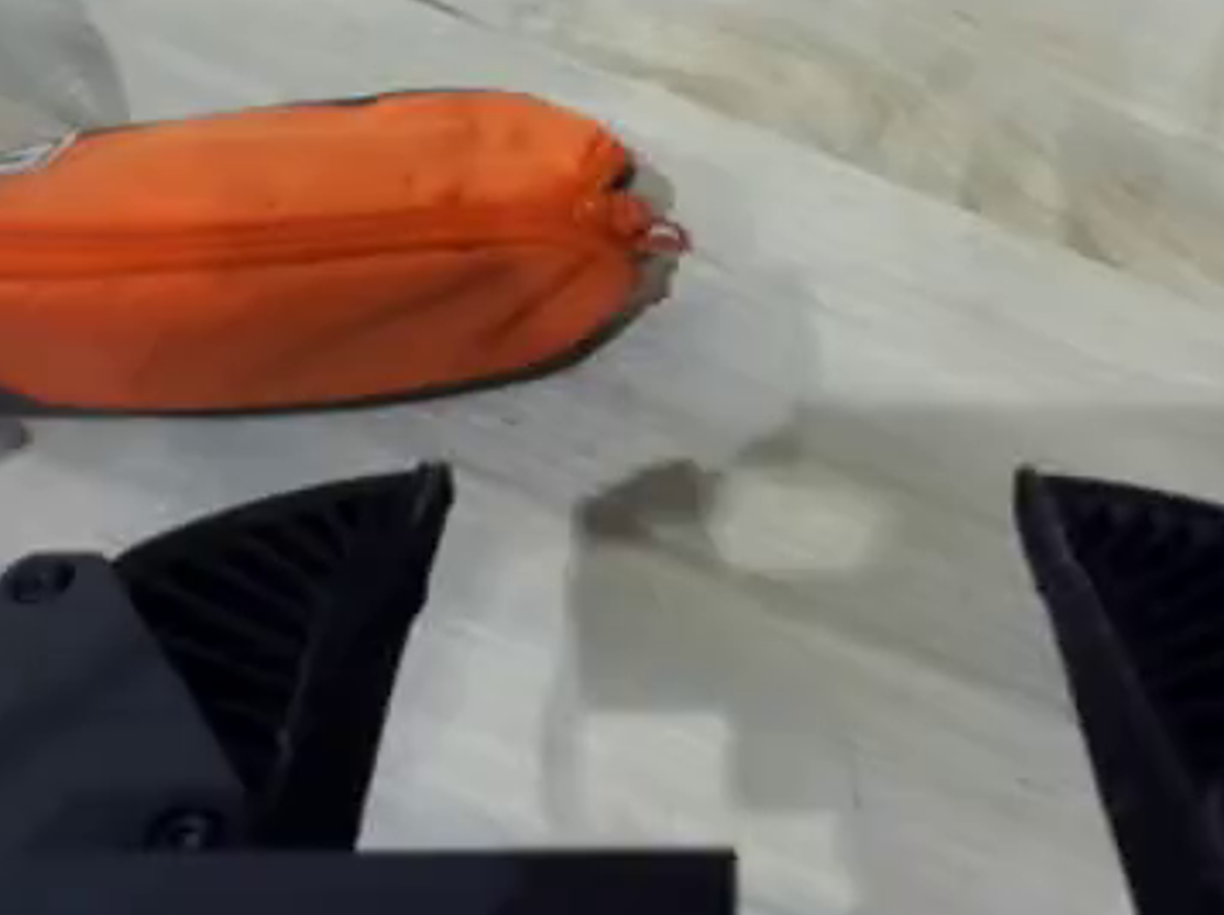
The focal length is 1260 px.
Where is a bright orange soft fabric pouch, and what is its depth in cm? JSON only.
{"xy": [389, 248], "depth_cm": 32.1}
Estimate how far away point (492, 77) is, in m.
0.40
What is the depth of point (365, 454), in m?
0.40
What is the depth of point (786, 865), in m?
0.39
